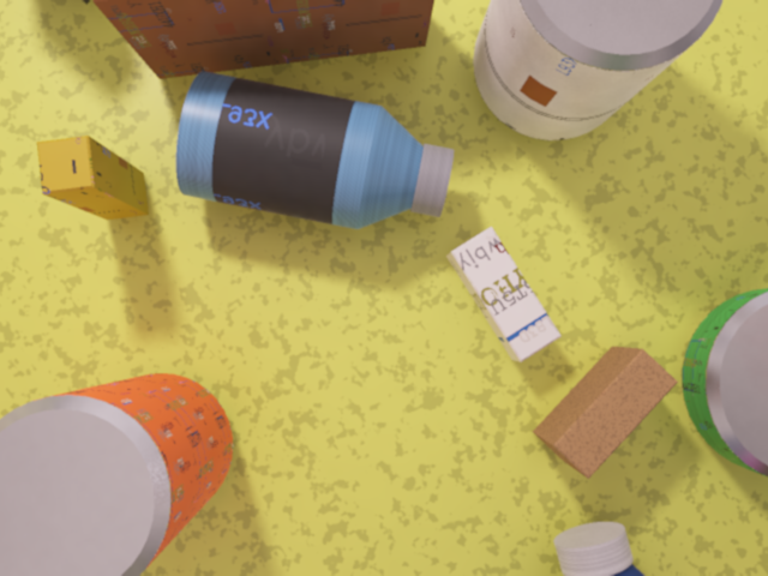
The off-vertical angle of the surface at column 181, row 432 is 0 deg.
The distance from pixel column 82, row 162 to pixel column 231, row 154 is 5.7 cm.
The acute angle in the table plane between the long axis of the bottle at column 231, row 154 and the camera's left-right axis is 11 deg.
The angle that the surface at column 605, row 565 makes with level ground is 1 deg.
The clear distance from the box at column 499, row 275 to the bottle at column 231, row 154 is 1.6 cm.
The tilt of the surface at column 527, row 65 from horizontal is 90 deg.
